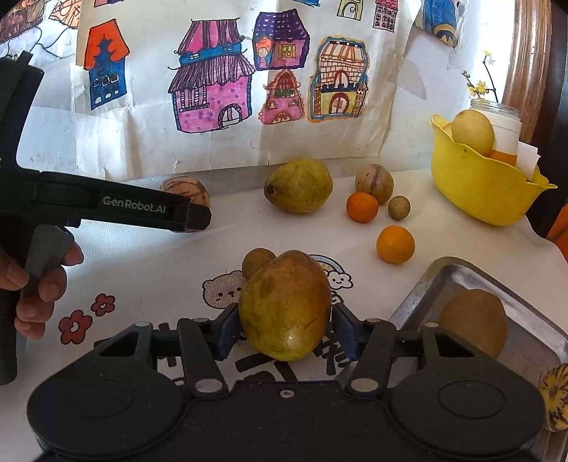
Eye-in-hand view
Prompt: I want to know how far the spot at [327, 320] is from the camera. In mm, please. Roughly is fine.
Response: 121

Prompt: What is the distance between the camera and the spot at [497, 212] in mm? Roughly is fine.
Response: 267

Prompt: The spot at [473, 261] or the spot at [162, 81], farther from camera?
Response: spot at [473, 261]

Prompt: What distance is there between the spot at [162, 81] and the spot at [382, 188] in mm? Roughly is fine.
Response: 257

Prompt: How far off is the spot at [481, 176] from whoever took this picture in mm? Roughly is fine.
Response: 249

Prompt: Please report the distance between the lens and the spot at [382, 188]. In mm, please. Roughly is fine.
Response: 290

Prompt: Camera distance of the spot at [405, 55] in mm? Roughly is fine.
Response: 265

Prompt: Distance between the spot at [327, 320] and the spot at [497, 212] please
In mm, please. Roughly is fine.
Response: 307

